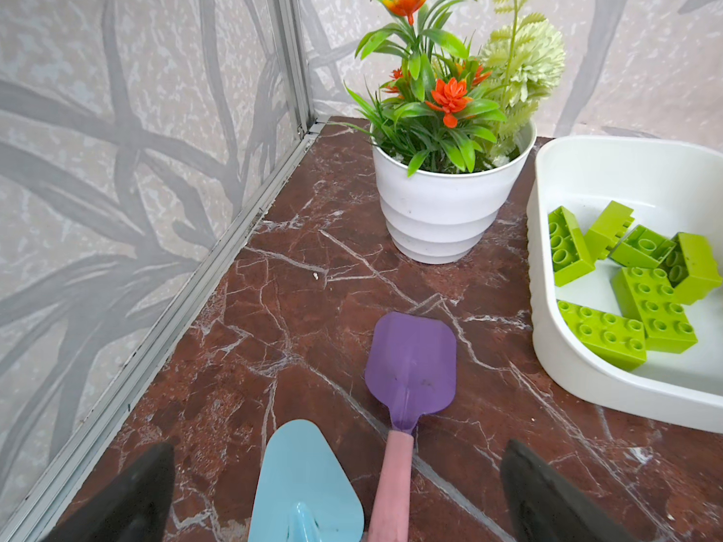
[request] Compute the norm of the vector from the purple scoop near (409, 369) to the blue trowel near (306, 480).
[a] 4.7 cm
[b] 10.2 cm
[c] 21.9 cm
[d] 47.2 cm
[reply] b
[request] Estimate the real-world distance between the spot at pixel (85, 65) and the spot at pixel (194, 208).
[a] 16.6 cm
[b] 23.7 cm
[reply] a
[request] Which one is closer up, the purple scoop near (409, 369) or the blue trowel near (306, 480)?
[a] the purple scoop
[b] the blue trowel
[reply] b
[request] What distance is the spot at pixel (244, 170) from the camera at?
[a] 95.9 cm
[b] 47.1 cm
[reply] b
